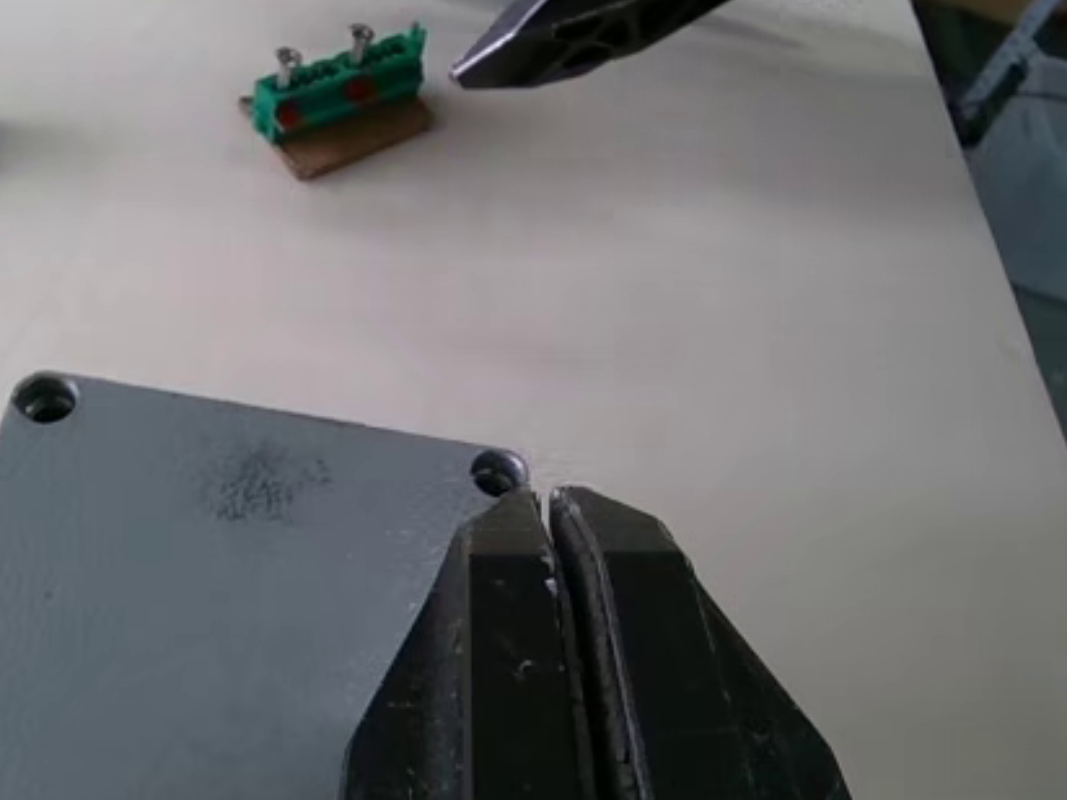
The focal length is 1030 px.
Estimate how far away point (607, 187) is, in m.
0.261
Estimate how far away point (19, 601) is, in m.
0.118
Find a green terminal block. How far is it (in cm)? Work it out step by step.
Position in the image: (306, 97)
Endpoints: (252, 107), (424, 48)
Size in pixels = √((424 - 252)² + (107 - 48)²) = 182 px
Actual size ≈ 4.4 cm
Distance = focal length · actual size / size in pixels = 1030 · 4.4 / 182 = 24.9 cm
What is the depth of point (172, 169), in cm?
23.9
